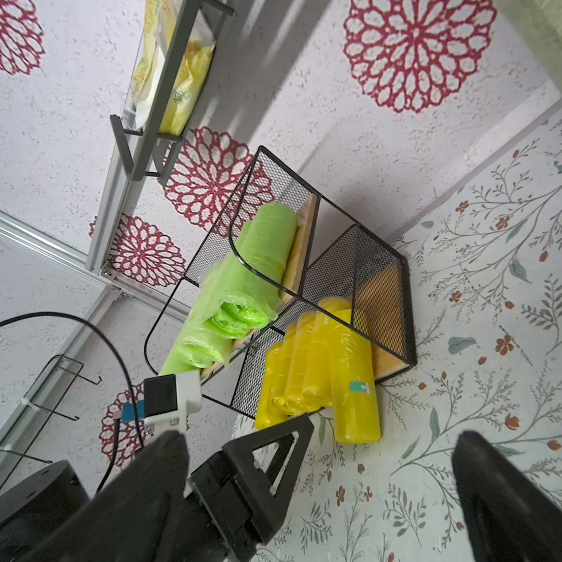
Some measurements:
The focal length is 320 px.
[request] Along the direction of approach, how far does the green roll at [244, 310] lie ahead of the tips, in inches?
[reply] 8.2 in or so.
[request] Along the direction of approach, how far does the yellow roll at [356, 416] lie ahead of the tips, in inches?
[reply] 7.3 in or so.
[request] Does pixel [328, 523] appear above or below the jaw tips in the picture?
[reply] Pixel [328, 523] appears below the jaw tips in the picture.
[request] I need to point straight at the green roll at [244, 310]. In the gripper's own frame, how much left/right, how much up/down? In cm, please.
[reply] The in-plane displacement from the gripper axis to the green roll at [244, 310] amounts to 7.7 cm to the left and 9.2 cm down.
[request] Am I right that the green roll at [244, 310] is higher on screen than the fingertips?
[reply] Yes.
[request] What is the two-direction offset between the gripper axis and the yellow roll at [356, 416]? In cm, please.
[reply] You'd move 3.9 cm to the right and 20.5 cm down.
